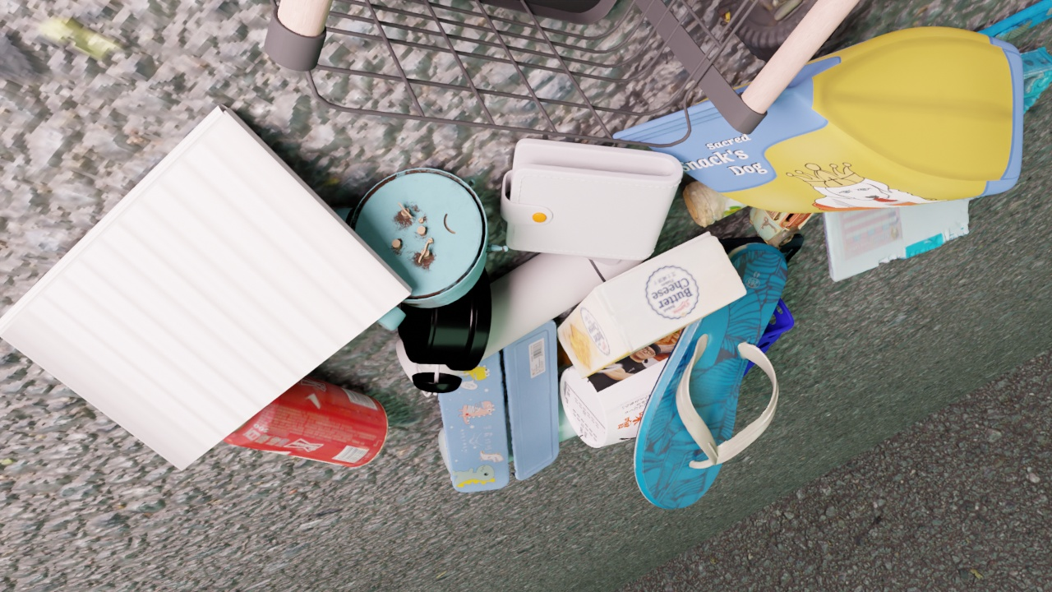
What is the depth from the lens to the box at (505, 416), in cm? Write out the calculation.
Opposite edges: (553, 321), (455, 489)
Physical span across the view ≈ 19.5 cm
Span in the image = √((553 − 455)² + (489 − 321)²) = 194 px
Focal length ≈ 750 px
Distance from the camera = focal length × physical span / span in the image = 750 × 19.5 / 194 = 75.4 cm
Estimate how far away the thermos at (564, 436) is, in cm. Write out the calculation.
Opposite edges: (440, 451), (567, 418)
Physical span across the view ≈ 14.9 cm
Span in the image = √((567 − 440)² + (451 − 418)²) = 131 px
Distance from the camera = focal length × physical span / span in the image = 750 × 14.9 / 131 = 85.3 cm
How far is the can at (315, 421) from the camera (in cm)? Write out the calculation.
Opposite edges: (245, 422), (382, 448)
Physical span across the view ≈ 11.6 cm
Span in the image = √((382 − 245)² + (448 − 422)²) = 139 px
Distance from the camera = focal length × physical span / span in the image = 750 × 11.6 / 139 = 62.6 cm
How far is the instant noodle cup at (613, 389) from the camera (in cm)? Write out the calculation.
Opposite edges: (560, 380), (678, 340)
Physical span across the view ≈ 13.1 cm
Span in the image = √((678 − 560)² + (380 − 340)²) = 125 px
Distance from the camera = focal length × physical span / span in the image = 750 × 13.1 / 125 = 78.6 cm
